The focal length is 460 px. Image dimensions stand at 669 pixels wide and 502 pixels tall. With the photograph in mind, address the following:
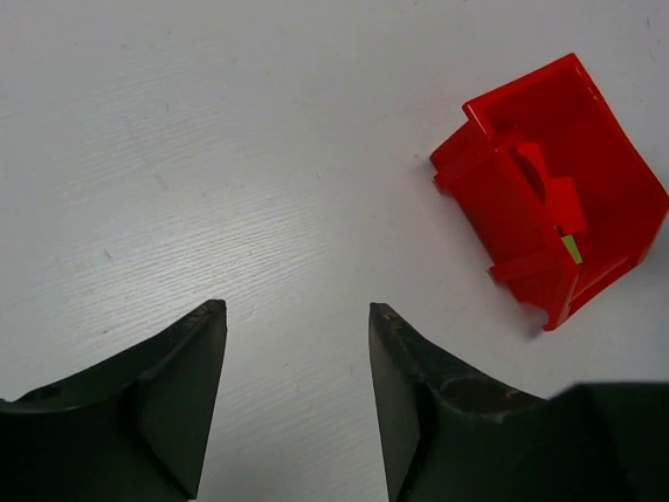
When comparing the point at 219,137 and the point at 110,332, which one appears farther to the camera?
the point at 219,137

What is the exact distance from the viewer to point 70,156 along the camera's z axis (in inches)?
12.38

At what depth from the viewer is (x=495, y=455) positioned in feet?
0.165

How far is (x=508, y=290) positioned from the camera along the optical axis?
1.283 ft

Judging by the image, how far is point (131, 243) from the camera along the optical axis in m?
0.312

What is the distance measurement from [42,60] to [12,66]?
0.81 inches

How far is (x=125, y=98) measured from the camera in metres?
0.336

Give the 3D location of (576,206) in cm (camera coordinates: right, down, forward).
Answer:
(20.5, -3.8, 39.9)

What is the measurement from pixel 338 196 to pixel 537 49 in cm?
27.6

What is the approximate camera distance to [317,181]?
365 millimetres

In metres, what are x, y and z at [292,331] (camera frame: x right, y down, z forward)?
(-0.030, 0.058, 0.330)

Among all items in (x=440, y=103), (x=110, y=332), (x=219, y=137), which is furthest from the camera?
(x=440, y=103)

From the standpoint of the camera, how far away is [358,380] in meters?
0.335

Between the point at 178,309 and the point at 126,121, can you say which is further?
the point at 126,121

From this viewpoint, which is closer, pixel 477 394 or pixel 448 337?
pixel 477 394

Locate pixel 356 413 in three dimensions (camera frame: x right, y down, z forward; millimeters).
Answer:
(15, 117, 329)

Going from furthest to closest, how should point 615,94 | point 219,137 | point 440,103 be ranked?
1. point 615,94
2. point 440,103
3. point 219,137

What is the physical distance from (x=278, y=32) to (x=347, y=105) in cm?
8.6

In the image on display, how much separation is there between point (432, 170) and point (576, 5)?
280 millimetres

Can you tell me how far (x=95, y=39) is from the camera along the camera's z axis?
34.1cm

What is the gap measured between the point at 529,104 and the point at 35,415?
400 millimetres

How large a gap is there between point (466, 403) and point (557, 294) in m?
0.309

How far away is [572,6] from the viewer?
1.647ft
